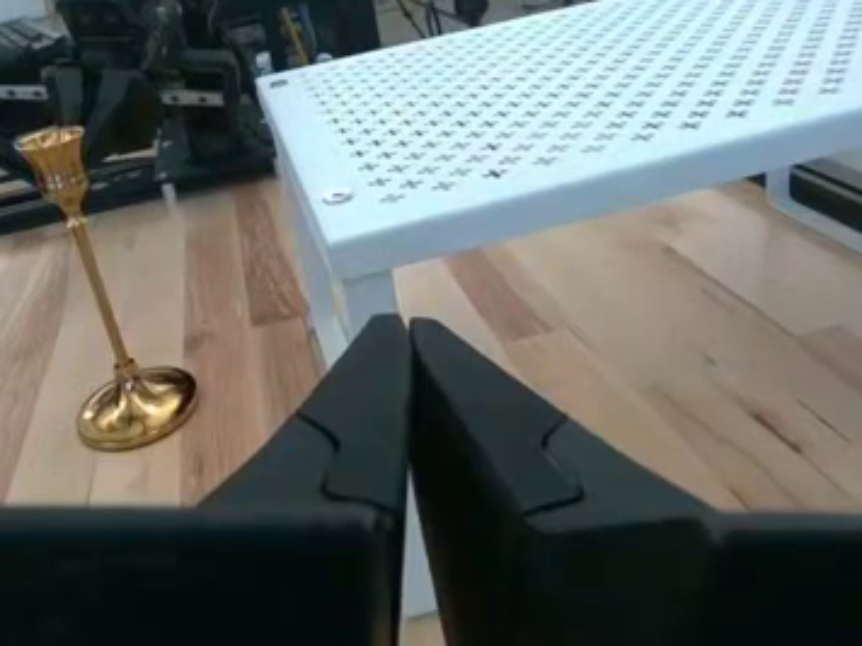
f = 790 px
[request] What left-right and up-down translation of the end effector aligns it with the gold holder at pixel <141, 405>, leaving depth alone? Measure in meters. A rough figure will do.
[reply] 0.11 m left, 0.19 m down
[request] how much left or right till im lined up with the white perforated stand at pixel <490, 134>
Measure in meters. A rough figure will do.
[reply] 0.04 m right
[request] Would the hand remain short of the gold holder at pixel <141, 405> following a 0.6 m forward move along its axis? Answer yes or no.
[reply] no
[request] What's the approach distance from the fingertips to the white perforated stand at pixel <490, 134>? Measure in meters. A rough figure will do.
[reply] 0.17 m
